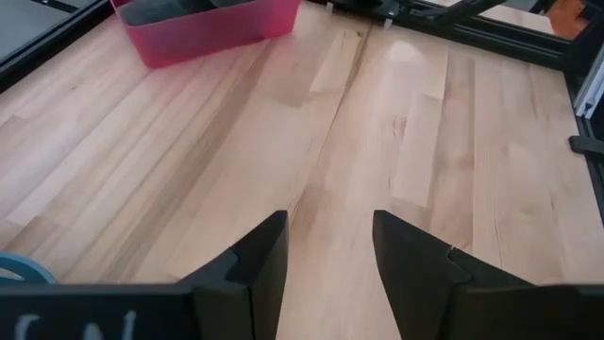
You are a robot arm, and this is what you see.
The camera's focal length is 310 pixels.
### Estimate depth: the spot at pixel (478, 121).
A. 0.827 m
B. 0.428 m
B

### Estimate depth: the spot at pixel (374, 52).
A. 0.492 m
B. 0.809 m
A

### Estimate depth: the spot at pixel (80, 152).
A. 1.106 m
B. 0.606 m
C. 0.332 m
C

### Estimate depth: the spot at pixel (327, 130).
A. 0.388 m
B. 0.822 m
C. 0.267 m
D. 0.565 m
A

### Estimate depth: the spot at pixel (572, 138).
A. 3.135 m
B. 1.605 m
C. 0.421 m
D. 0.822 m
C

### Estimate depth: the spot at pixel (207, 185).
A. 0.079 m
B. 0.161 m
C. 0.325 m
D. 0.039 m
C

